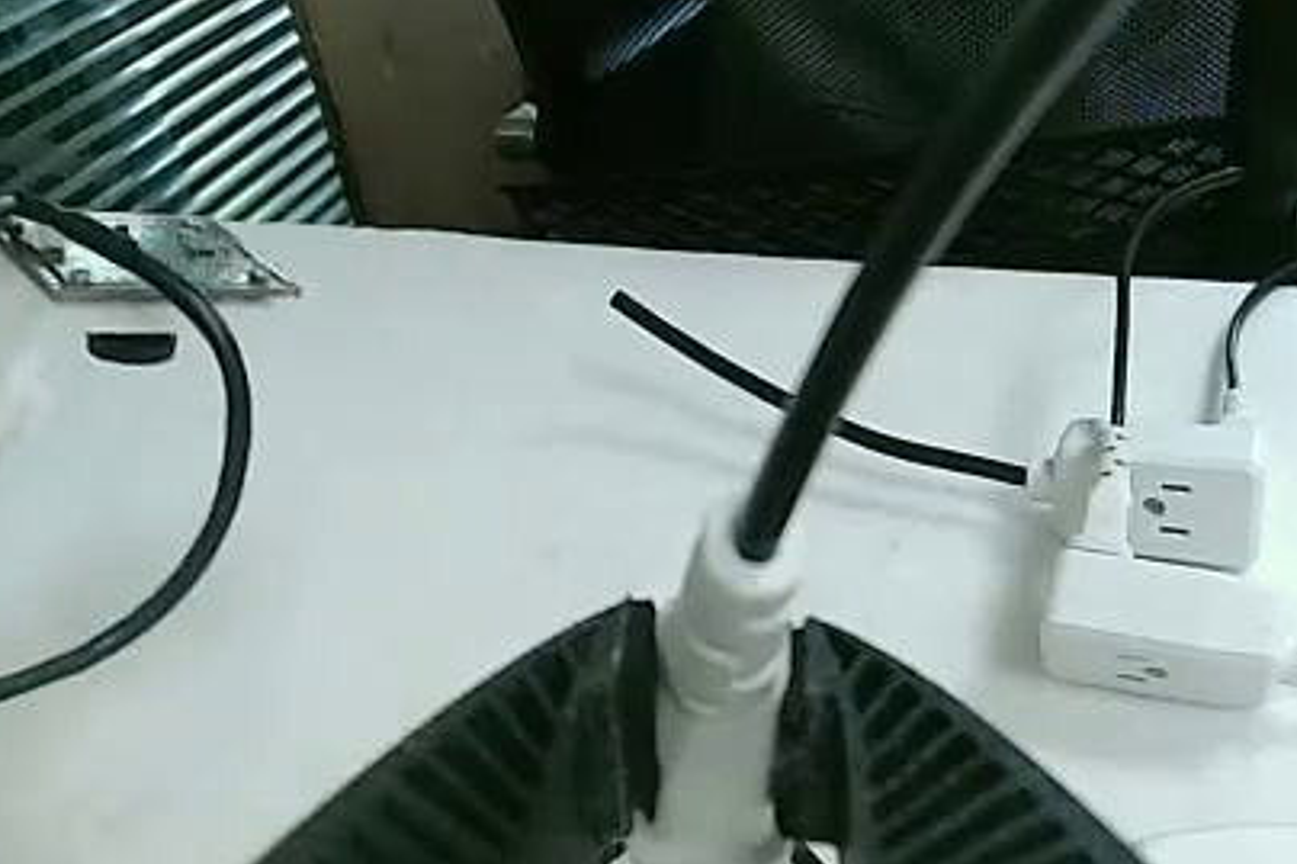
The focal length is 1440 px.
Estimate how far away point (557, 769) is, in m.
0.11
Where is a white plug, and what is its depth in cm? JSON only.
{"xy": [1131, 624], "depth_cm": 29.9}
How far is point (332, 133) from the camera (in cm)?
121.4
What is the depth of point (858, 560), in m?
0.36
